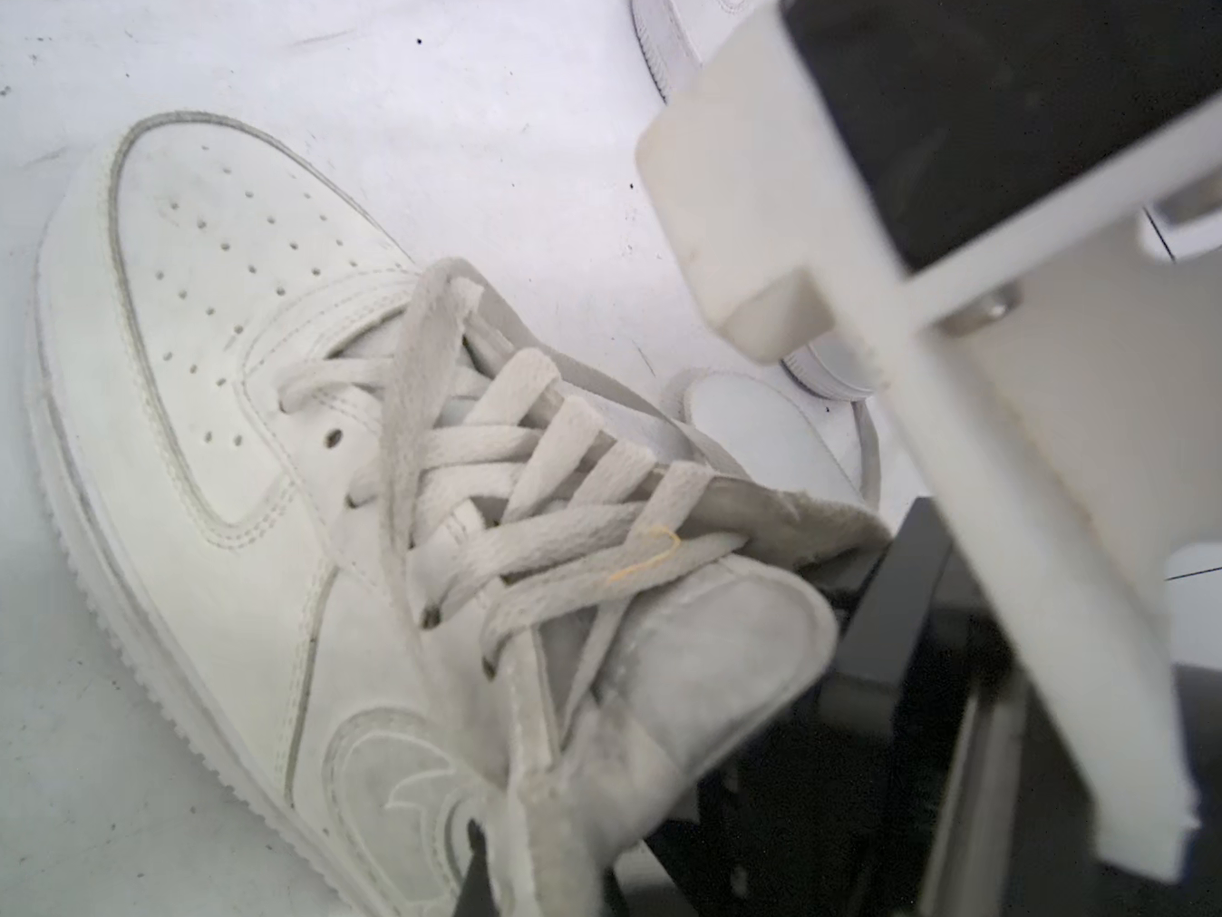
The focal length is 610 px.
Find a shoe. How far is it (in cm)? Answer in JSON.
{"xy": [444, 616], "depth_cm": 9.1}
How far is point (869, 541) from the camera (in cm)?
11.3
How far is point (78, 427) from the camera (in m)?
0.127
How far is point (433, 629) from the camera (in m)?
0.092
